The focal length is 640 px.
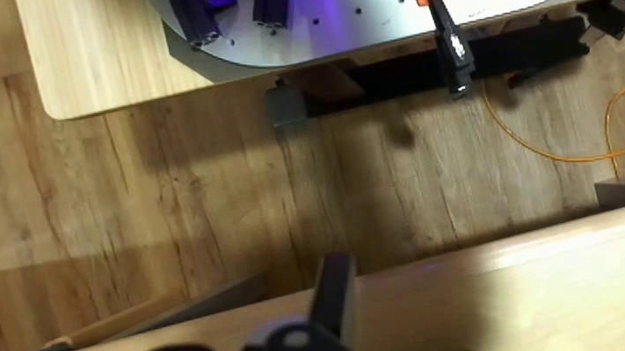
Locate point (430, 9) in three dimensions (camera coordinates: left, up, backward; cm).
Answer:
(-10.5, 14.7, -57.1)

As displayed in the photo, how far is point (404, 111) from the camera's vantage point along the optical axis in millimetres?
1431

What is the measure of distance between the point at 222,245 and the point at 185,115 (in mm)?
307

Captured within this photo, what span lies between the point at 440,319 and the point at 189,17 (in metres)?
0.369

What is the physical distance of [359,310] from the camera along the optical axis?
25.45 inches

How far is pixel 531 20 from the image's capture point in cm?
133.0

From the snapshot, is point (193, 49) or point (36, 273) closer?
point (193, 49)

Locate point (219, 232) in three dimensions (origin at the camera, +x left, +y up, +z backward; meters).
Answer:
(0.209, -0.134, -1.525)

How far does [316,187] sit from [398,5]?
910 millimetres

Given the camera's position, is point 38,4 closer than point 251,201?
Yes

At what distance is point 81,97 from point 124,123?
930 mm

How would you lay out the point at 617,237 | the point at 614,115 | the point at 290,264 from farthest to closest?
1. the point at 290,264
2. the point at 614,115
3. the point at 617,237

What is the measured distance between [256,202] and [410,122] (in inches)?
15.59

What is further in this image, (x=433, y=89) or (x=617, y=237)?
(x=433, y=89)

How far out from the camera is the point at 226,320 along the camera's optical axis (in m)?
0.684

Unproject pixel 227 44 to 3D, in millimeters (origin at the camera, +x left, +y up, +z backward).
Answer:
(75, 119, -619)

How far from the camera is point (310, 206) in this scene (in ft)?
4.854

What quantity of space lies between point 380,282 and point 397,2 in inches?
10.70

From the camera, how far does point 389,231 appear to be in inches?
56.84

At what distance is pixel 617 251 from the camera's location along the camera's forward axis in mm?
590

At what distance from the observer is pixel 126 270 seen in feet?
5.167

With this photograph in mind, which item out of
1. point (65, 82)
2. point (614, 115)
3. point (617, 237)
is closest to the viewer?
point (617, 237)

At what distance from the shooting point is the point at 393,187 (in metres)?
1.440
